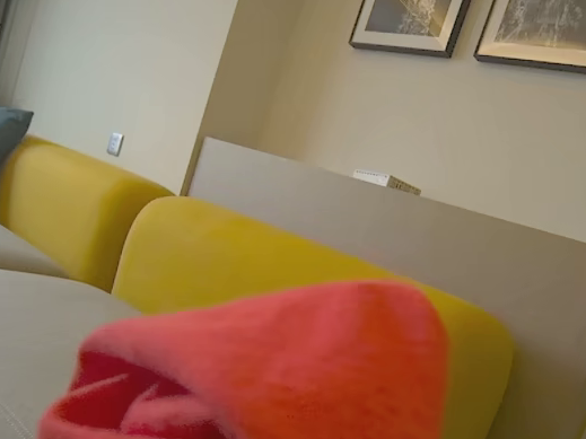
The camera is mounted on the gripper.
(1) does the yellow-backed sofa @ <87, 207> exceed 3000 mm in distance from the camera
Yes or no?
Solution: No
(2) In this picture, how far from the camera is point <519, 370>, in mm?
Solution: About 1041 mm
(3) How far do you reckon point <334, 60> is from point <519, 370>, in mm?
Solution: About 1303 mm
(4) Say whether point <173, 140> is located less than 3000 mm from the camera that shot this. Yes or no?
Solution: Yes
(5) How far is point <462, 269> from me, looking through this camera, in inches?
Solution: About 46.6 in
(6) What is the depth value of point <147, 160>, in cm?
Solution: About 208.9 cm
